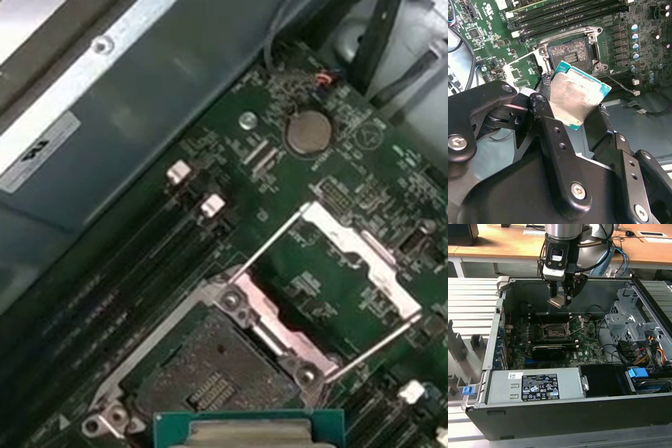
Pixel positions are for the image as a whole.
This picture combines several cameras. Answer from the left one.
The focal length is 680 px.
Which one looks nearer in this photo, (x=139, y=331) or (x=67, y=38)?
(x=67, y=38)

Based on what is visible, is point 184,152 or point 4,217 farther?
point 184,152

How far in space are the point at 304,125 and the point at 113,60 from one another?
15.6 centimetres

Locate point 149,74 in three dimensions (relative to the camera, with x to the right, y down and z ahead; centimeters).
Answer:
(-2.4, -4.8, 21.9)

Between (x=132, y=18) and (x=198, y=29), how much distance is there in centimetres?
6.8

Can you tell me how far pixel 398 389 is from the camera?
28.4 cm

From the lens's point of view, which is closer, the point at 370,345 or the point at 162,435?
the point at 162,435

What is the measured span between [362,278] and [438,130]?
0.082 m

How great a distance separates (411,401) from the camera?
27.9 cm

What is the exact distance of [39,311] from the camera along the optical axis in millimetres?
301

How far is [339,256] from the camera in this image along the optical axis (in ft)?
0.992

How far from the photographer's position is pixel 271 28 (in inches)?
10.89

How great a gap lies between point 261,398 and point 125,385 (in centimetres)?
6.0

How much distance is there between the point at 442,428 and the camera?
0.286 metres

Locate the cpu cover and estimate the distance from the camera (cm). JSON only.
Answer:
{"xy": [384, 277], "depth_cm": 30.0}

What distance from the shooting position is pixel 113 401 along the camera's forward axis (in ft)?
0.962

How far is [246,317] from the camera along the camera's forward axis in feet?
0.970

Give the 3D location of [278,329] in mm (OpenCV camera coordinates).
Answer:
(23, 45, 291)
